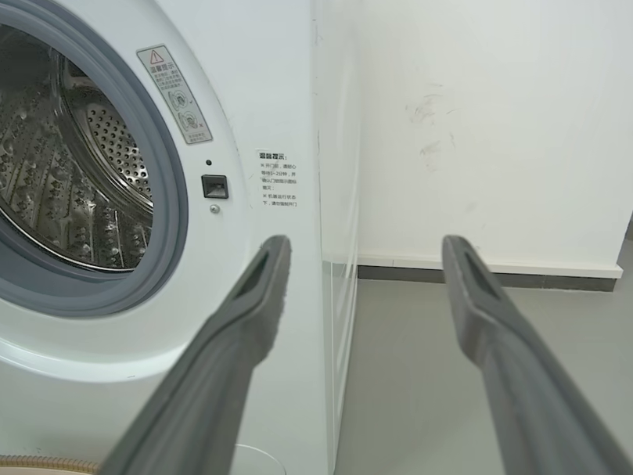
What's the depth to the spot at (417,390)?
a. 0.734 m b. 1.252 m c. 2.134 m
a. 0.734 m
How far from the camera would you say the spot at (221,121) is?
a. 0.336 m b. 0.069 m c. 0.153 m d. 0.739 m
a. 0.336 m
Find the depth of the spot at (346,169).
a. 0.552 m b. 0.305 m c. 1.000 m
a. 0.552 m
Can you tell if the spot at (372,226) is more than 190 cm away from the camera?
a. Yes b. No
b. No
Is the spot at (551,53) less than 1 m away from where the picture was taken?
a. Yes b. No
a. Yes
